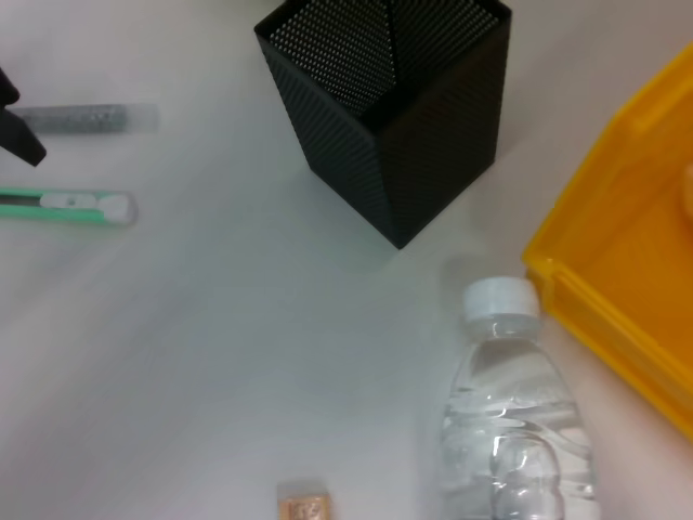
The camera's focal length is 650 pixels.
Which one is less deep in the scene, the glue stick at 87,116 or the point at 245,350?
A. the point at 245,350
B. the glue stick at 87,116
A
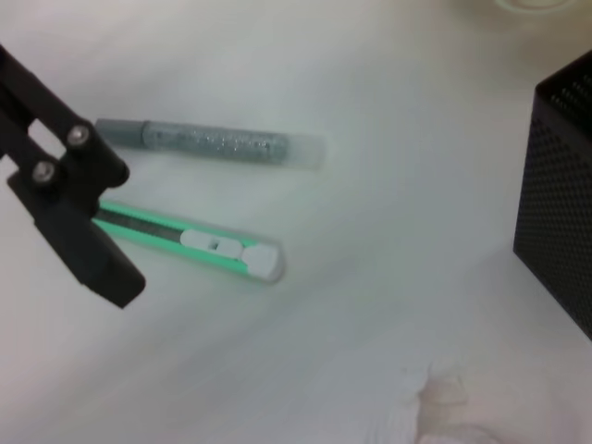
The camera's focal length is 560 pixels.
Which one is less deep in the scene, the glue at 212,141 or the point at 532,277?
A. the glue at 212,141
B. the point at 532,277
B
